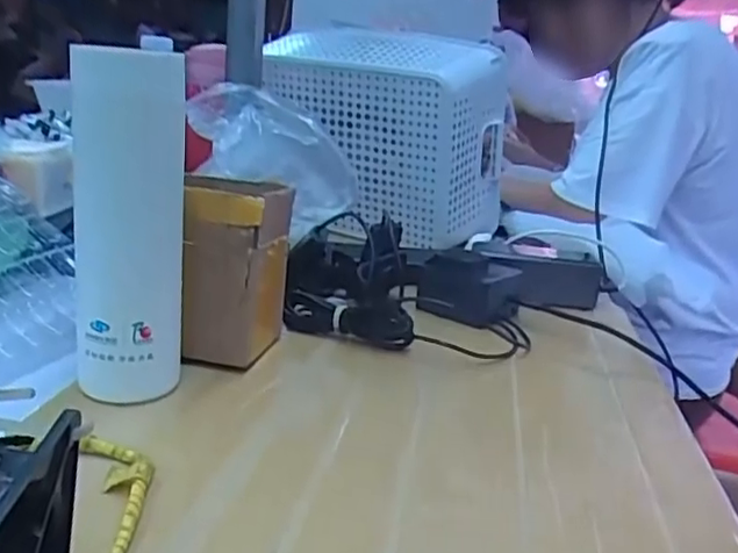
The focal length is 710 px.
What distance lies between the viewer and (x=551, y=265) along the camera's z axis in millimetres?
714

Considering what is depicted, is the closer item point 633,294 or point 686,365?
point 633,294

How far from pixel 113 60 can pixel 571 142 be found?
2281mm

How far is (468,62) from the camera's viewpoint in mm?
806

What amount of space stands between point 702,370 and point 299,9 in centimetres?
156.1

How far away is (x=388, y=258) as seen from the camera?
66.8cm

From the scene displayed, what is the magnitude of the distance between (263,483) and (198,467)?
0.038 metres

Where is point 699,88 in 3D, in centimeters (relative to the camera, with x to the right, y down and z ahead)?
(41.3, -23.5, 88.7)

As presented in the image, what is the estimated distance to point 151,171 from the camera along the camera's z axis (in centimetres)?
43.6

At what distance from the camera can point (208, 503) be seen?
36.9cm

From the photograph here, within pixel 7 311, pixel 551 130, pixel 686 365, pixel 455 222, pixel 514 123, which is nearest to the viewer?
pixel 7 311

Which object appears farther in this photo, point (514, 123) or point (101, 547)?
point (514, 123)

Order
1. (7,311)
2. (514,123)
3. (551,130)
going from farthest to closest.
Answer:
(551,130) > (514,123) > (7,311)

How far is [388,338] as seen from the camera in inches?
22.66

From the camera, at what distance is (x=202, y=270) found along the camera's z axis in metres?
0.485

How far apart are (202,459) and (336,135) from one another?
0.549 metres

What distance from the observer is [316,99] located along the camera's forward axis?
2.811ft

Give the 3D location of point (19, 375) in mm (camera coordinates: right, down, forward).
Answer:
(-231, 66, 468)

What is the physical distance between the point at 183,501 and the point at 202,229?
184 millimetres

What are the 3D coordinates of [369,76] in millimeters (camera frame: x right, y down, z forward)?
(0, -228, 806)

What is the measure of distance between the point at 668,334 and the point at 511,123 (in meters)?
1.216

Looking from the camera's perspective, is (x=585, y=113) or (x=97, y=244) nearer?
(x=97, y=244)

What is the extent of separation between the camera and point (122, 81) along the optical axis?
39.4cm
